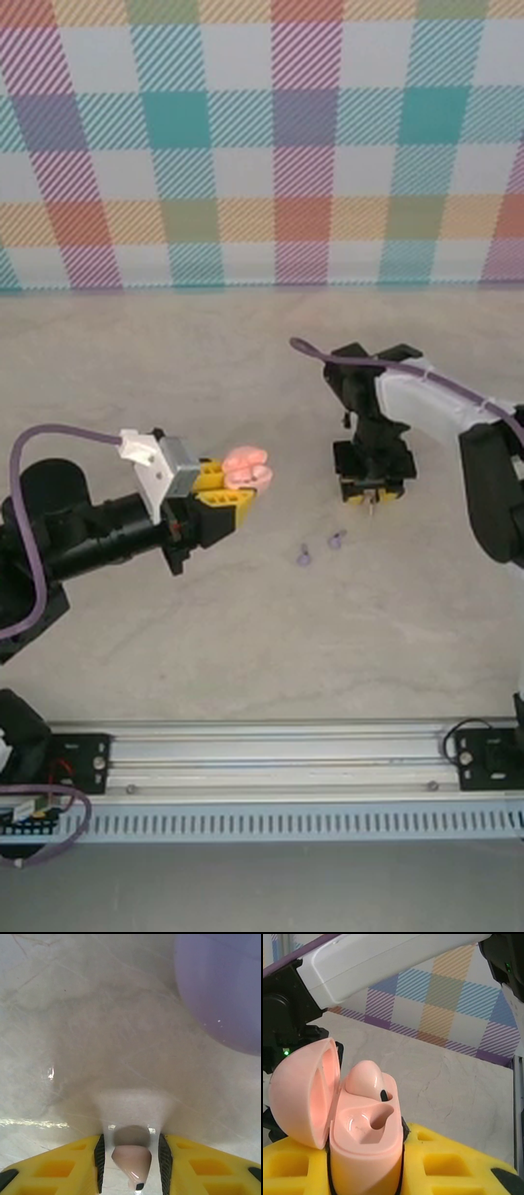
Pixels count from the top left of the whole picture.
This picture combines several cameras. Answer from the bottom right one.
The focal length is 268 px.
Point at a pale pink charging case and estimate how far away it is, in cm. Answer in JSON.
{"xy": [360, 1161], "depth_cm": 6.3}
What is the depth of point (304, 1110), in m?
0.063
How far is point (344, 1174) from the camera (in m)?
0.066
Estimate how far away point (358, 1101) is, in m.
0.084
